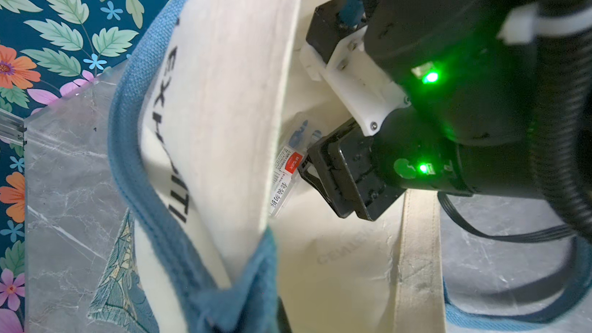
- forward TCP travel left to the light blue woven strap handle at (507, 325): 0.076 m
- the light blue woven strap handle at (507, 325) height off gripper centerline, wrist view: 0.131 m down
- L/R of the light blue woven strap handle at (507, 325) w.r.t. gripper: Right
